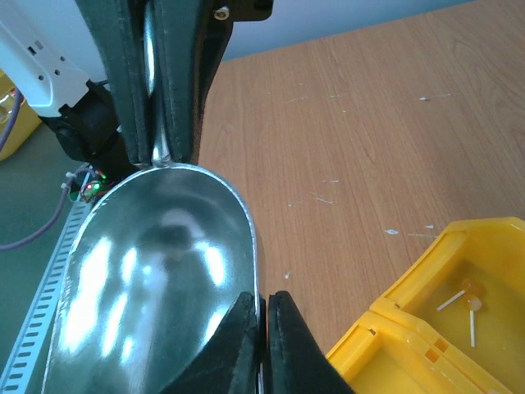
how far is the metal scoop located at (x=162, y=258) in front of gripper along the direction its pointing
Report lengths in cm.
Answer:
2.5 cm.
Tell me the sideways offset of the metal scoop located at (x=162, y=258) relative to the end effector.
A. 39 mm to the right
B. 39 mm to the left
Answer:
B
